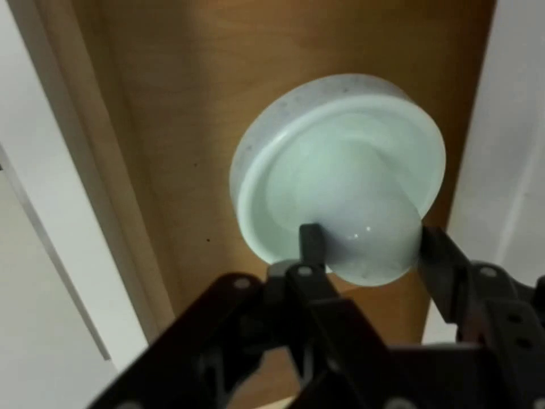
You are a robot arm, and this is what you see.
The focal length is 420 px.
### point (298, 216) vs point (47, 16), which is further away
point (298, 216)

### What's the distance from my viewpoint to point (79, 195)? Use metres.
0.160 m

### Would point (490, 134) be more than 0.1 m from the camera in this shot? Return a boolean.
true

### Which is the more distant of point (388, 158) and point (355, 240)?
point (388, 158)

